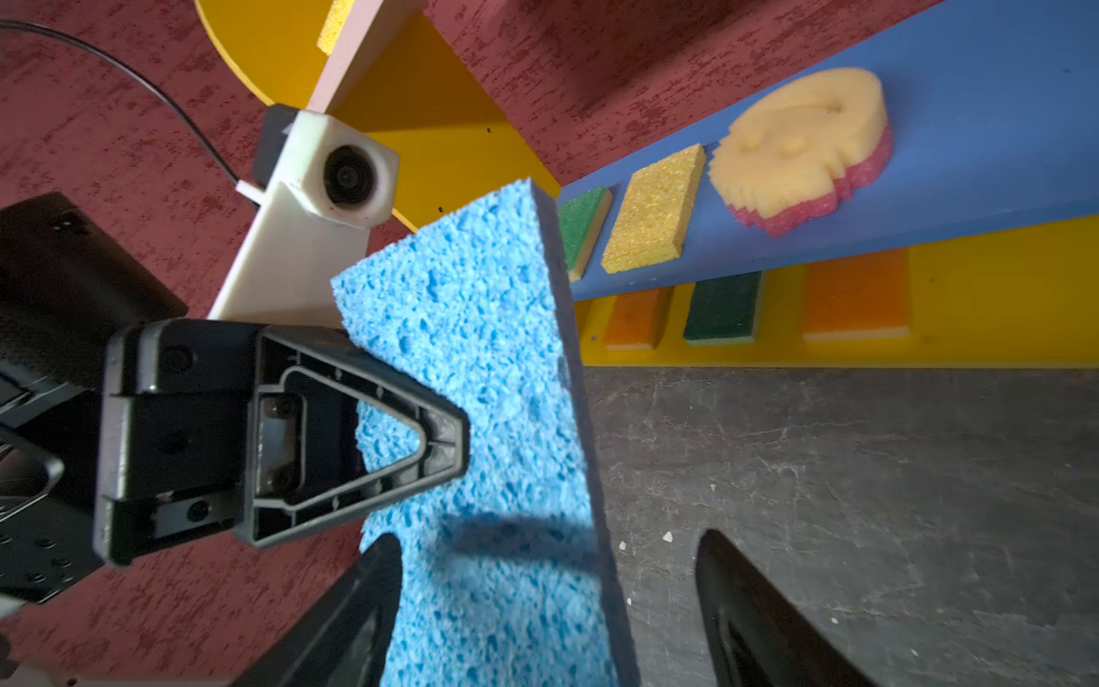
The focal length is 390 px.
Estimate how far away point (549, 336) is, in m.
0.091
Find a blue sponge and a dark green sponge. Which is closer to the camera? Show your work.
Blue sponge: pixel (455, 306), depth ≈ 10.4 cm
Dark green sponge: pixel (723, 318), depth ≈ 39.6 cm
Depths: 10.4 < 39.6
Closer to the camera: blue sponge
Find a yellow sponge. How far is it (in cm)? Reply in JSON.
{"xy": [658, 204], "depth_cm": 35.2}
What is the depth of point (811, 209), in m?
0.240
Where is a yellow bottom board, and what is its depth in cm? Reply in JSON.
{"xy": [990, 318], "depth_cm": 27.0}
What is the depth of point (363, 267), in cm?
12.1
